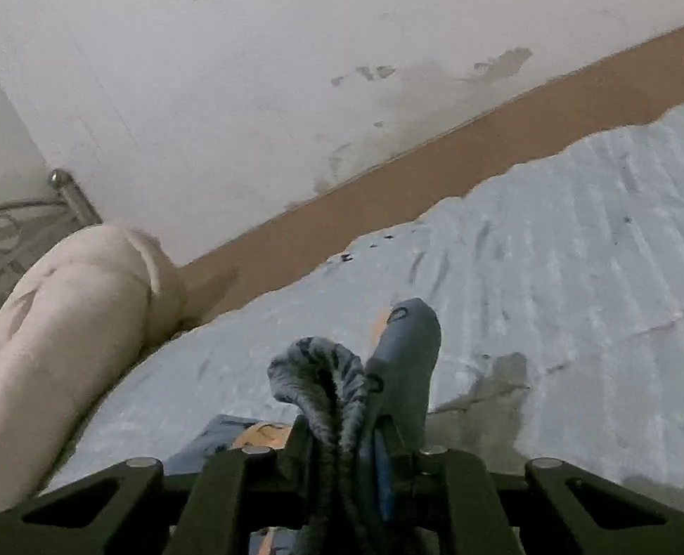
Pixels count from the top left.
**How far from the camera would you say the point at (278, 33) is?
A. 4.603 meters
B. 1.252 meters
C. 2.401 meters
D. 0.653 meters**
B.

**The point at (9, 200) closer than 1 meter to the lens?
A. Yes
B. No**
B.

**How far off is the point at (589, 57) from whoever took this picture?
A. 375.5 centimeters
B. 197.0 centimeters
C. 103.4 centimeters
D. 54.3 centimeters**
C.

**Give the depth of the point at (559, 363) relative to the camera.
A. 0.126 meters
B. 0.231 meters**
B.

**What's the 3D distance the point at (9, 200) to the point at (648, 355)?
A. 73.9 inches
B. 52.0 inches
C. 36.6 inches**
A.

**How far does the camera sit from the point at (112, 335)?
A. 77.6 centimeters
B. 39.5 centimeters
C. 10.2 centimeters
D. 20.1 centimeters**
A.

